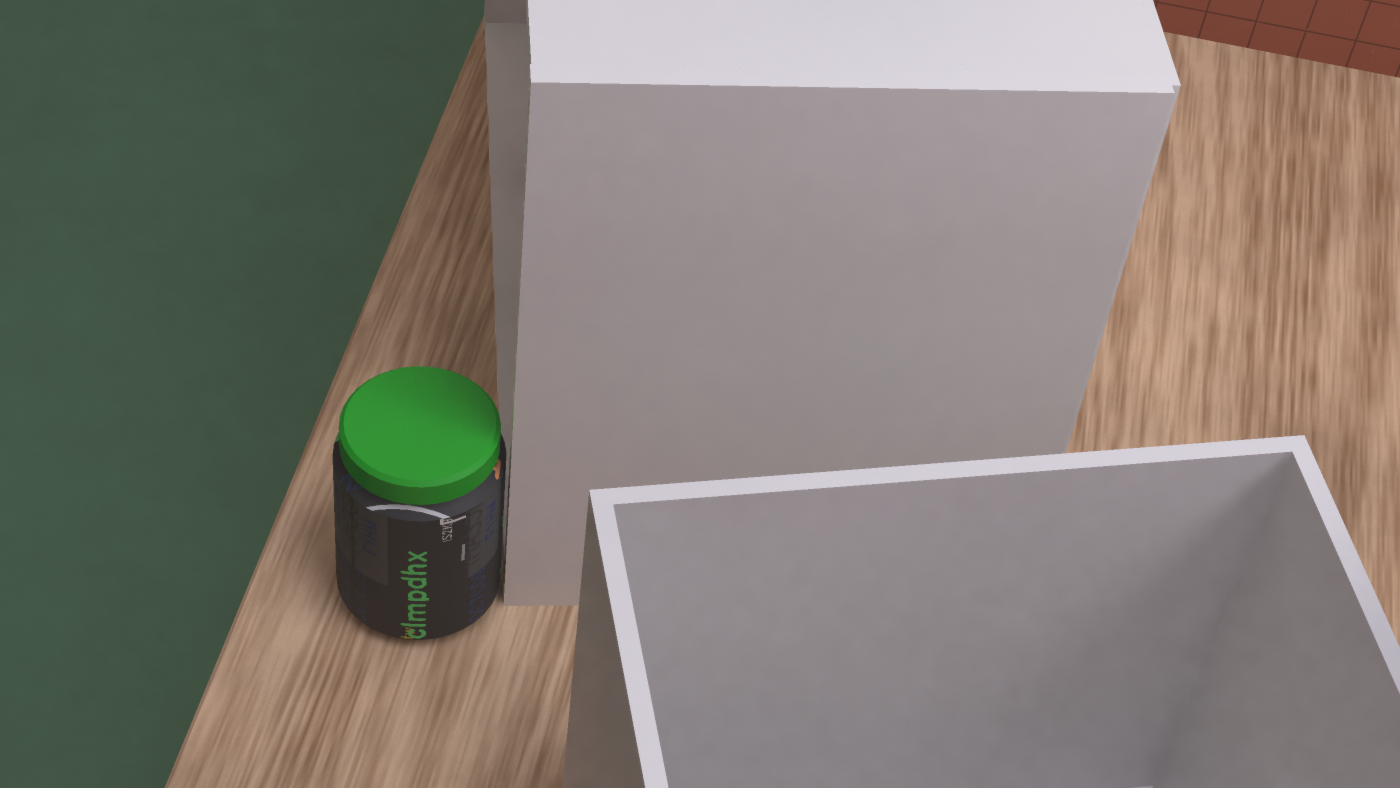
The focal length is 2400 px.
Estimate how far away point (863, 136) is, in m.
0.864
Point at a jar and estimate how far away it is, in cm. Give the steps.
Pixel: (419, 502)
Edge pixels: (419, 366), (419, 639)
Size in the image = 639 - 366 = 273 px
Real size ≈ 12.0 cm
Depth = focal length * real size / size in the image = 2400 * 12.0 / 273 = 105.5 cm
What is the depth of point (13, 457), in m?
1.930
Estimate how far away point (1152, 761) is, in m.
1.003
